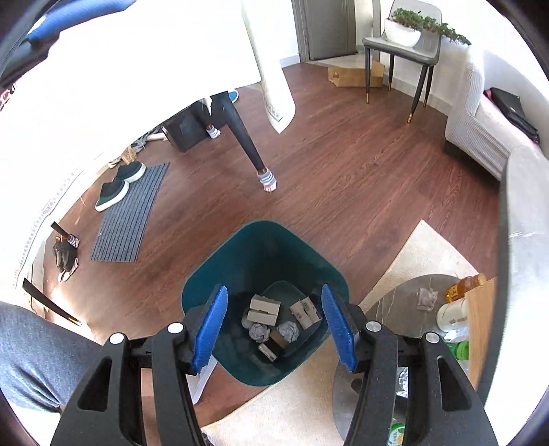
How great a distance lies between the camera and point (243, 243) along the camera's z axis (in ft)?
1.254

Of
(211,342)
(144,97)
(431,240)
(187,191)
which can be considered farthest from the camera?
(187,191)

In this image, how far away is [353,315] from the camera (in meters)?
0.085

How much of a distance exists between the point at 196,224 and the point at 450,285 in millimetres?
826

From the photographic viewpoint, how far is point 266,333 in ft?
1.628

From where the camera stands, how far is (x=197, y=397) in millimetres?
423

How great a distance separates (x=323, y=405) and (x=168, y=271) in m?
0.646

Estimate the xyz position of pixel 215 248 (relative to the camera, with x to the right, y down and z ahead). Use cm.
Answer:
(-19.3, 5.7, 68.2)

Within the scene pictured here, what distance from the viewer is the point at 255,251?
1.407ft

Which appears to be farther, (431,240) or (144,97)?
(431,240)

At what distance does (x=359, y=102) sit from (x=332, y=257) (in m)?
1.036

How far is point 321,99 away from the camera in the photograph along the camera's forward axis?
110.2 centimetres

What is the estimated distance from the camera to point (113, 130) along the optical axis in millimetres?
261

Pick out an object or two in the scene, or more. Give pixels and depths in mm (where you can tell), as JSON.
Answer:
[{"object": "amber bottle", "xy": [466, 284]}, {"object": "green bottle", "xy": [456, 350]}, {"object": "low shelf", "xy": [405, 309], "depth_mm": 374}, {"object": "crumpled tissue", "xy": [426, 298], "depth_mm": 371}, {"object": "beige rug", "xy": [308, 411]}, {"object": "dark teal trash bin", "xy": [240, 247], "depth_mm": 385}]

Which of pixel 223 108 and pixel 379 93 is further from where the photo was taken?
pixel 379 93

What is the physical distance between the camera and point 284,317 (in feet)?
1.751

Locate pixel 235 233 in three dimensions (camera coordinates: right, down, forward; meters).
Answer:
(-0.065, 0.004, 0.353)

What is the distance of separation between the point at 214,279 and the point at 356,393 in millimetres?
373
